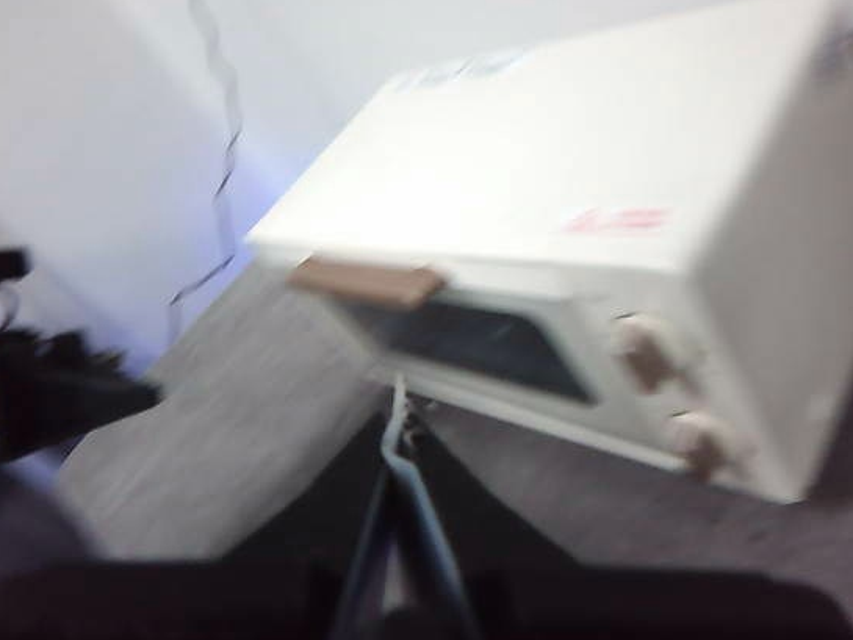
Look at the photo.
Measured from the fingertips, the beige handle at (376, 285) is 263 mm away.
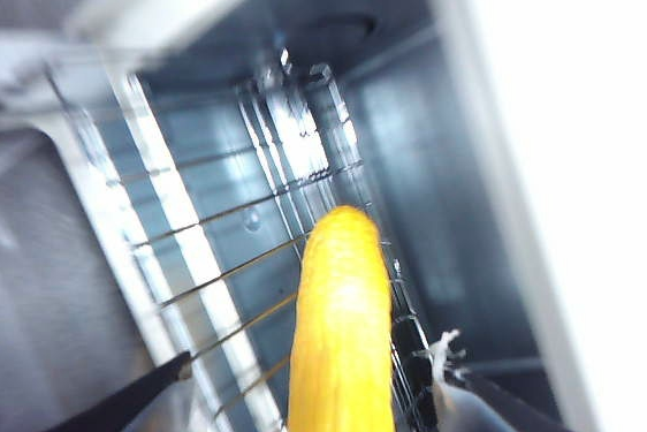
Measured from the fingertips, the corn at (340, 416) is 25 mm away.
